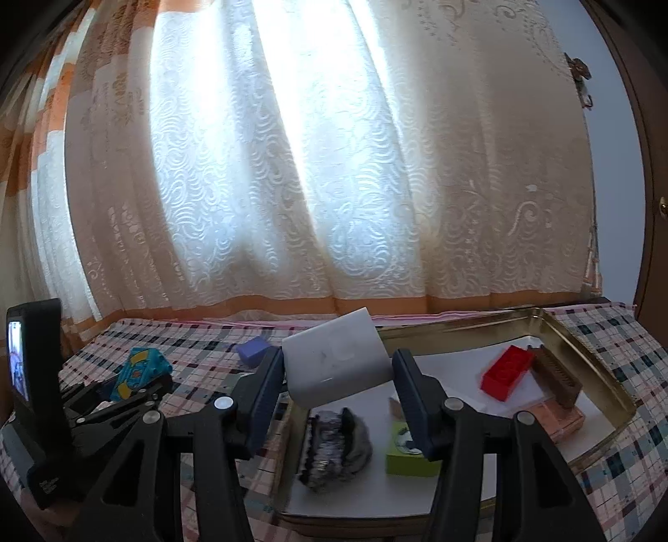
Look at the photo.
**Please tell me the depth of pixel (x=544, y=235) as seen from the camera. Use mm. Number only.**
283

**Please tell me the depth of pixel (x=439, y=334) as seen from the camera. Use mm. Number only.**
270

**Please tell me the depth of pixel (x=212, y=232) as seen from the camera. Use mm. Number only.**
407

**Please tell me the depth of pixel (x=520, y=338) as seen from the camera. Use mm. Number only.**
258

**Please tell me the depth of pixel (x=249, y=134) as seen from the camera. Use mm. Number only.**
297

